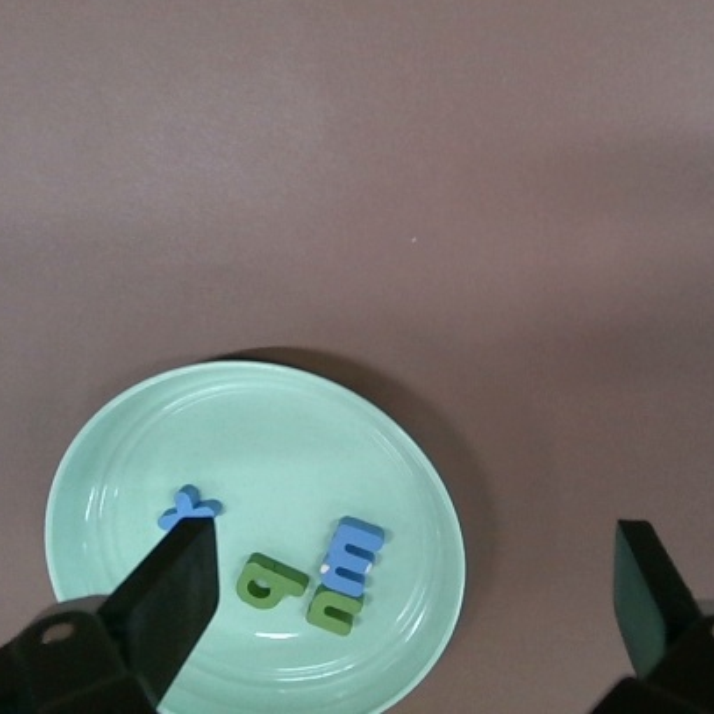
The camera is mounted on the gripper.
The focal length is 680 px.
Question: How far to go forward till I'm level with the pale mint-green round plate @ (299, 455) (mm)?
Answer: 164

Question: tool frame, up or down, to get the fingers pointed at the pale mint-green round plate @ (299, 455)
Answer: down

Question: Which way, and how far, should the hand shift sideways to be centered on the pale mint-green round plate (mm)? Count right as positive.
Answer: -67

